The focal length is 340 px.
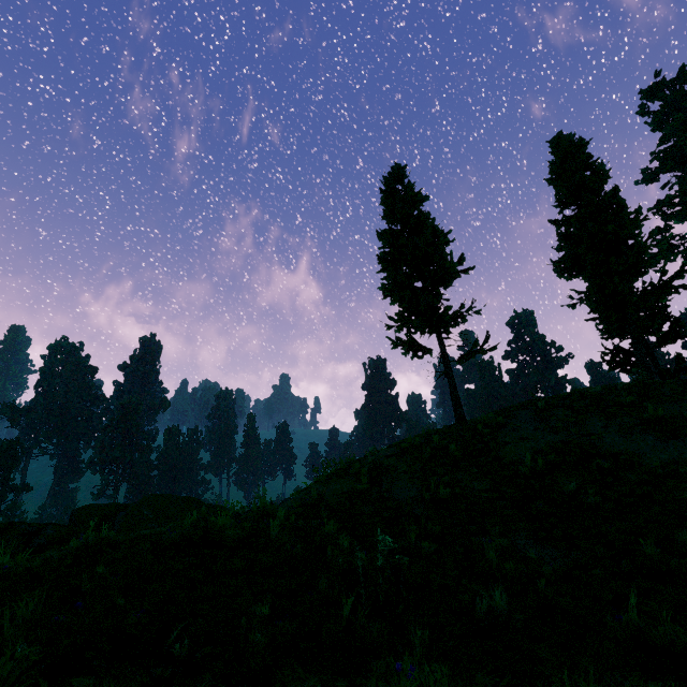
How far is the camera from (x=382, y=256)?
19.5 meters

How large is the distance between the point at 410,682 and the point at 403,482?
841cm

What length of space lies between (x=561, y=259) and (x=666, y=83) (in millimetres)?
61043

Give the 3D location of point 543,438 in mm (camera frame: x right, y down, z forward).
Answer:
(6047, 2869, 10375)

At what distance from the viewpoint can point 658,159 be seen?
5000 centimetres

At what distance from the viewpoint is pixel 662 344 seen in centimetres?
2219

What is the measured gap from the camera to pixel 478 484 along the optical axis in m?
9.04

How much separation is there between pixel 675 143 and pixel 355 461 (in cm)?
6917

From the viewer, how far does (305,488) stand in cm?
1209

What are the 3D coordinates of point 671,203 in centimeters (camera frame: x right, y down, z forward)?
(4236, -1810, 4438)

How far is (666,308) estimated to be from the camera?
2298 cm

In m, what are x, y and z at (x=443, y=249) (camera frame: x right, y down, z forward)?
(5.05, -4.73, 17.28)

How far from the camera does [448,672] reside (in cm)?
216

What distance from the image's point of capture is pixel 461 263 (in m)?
18.5

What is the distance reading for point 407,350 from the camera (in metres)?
18.6
